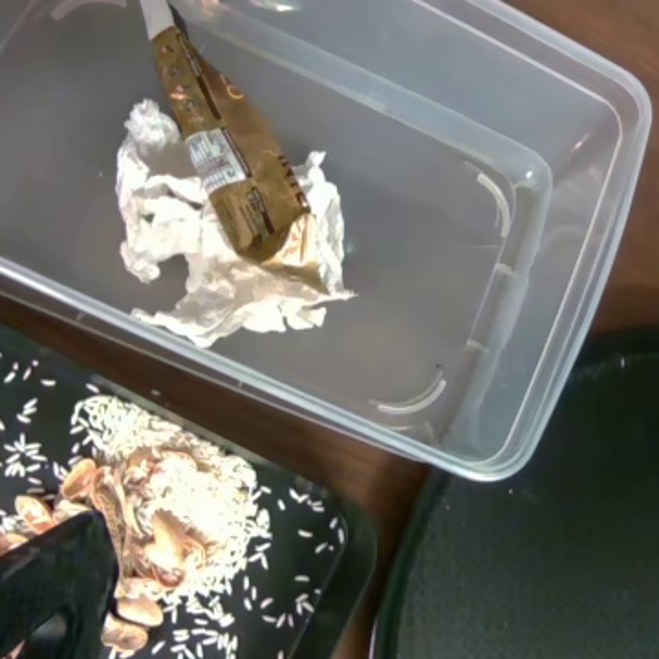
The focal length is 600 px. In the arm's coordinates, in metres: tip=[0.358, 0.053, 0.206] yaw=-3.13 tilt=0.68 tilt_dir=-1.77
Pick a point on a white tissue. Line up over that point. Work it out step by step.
White tissue: at (237, 295)
Going straight down, the gripper lands at: (333, 482)
Offset right in the image ≈ -0.047 m
Offset up in the image ≈ 0.083 m
Image right, in the arm's axes = (cos(yaw), sin(yaw)) = (cos(-3.13), sin(-3.13)) = (-1.000, -0.012)
Image up, in the arm's axes = (-sin(yaw), cos(yaw)) = (0.012, -1.000)
Move = offset right × image right + offset up × image up = -0.047 × (-1.000, -0.012) + 0.083 × (0.012, -1.000) = (0.048, -0.082) m
New position = tip + move = (0.358, 0.053) + (0.048, -0.082) = (0.406, -0.029) m
Distance to move = √(0.048² + (-0.082)²) = 0.095 m
Already lined up (within 0.02 m)? 0.095 ≥ 0.02, so no
